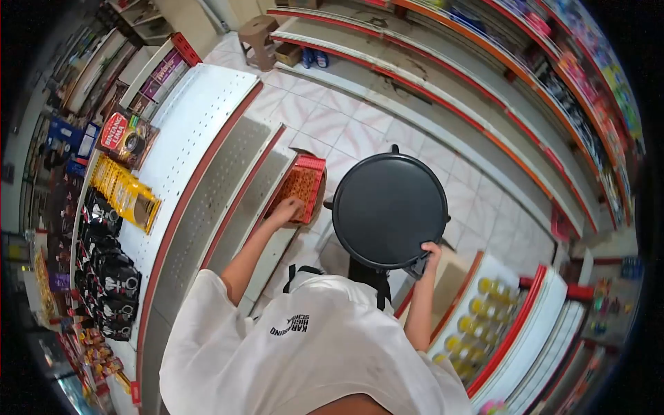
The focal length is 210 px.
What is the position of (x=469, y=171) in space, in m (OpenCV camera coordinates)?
(1.160, -0.304, 1.429)

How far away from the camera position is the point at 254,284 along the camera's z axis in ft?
3.754

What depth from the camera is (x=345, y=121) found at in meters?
1.511

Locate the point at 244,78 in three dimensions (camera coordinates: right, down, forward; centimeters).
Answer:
(-19.8, -31.6, 41.7)

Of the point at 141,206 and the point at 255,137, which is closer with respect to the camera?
the point at 141,206

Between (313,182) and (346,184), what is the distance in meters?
0.667

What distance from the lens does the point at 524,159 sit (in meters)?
0.980

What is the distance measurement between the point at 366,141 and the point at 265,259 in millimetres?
1059

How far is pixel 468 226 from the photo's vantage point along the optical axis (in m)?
1.427

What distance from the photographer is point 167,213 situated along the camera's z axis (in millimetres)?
384

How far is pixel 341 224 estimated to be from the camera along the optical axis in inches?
20.56

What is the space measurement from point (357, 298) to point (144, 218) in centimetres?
57.4

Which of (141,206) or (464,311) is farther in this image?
(464,311)

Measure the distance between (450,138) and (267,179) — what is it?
1448 millimetres

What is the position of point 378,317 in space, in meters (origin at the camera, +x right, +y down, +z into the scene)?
(0.101, 0.212, 0.367)

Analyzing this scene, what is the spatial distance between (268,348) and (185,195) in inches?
14.52

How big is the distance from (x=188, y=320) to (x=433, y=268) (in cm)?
53.1

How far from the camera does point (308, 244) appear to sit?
1.386m

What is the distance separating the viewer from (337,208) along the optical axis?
52.5cm

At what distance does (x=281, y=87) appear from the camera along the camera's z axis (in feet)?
5.030
